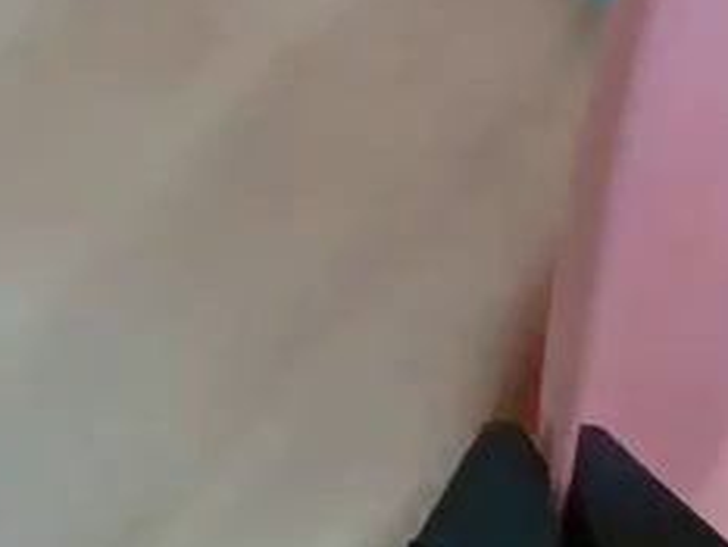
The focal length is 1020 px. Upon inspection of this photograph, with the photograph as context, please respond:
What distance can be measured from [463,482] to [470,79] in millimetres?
221

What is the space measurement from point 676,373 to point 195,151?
145 millimetres

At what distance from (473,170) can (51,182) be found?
126 mm

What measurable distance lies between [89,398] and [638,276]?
0.534 feet

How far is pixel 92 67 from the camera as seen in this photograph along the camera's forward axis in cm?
23.2

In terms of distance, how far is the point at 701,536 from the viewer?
0.247 ft

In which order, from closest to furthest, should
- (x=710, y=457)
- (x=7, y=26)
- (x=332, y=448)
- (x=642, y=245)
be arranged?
(x=642, y=245) < (x=710, y=457) < (x=7, y=26) < (x=332, y=448)

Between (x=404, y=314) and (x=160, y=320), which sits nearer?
(x=160, y=320)

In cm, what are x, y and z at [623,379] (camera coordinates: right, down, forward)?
(3.5, 1.4, 13.5)

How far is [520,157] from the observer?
31.6cm

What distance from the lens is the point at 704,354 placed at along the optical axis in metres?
0.148

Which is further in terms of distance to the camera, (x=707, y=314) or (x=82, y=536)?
(x=82, y=536)

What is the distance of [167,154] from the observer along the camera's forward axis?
0.248 m

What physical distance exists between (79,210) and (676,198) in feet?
0.491

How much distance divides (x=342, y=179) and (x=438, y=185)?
0.034m

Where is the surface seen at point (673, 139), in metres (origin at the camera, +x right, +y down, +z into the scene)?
(0.042, -0.018, 0.132)

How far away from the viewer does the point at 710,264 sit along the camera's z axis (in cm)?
14.4

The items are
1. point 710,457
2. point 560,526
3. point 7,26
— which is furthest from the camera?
point 7,26

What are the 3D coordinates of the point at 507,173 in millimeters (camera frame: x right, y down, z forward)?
(46, -31, 315)

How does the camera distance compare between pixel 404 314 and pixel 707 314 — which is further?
pixel 404 314

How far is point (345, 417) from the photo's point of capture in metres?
0.304

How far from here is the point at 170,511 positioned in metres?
0.278

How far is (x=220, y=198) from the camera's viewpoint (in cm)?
26.0
